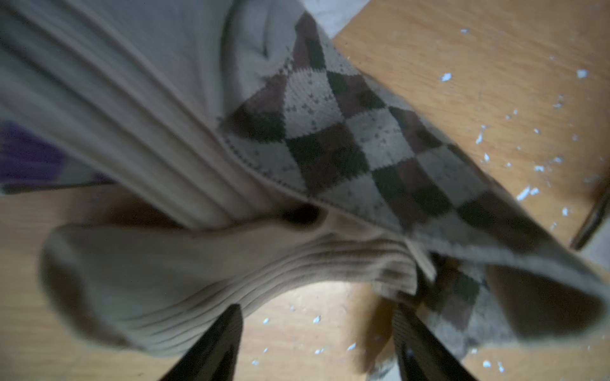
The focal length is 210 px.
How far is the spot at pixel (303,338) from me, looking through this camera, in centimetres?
14.4 centimeters
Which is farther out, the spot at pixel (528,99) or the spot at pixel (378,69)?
the spot at pixel (528,99)
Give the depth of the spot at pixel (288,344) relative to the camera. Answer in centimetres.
14.3 centimeters
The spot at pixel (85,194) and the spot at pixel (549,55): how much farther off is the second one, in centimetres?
3.2 centimeters
